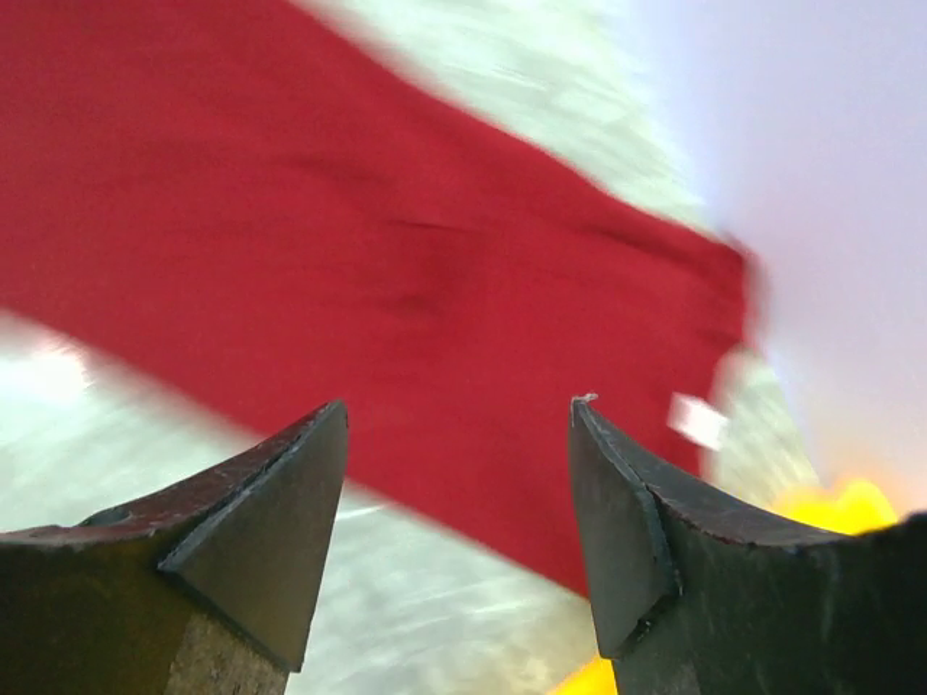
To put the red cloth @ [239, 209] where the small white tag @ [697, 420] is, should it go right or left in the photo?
Right.
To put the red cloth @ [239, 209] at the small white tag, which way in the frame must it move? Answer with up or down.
Down.
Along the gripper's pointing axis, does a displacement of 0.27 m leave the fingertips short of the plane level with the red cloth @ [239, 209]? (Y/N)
N.
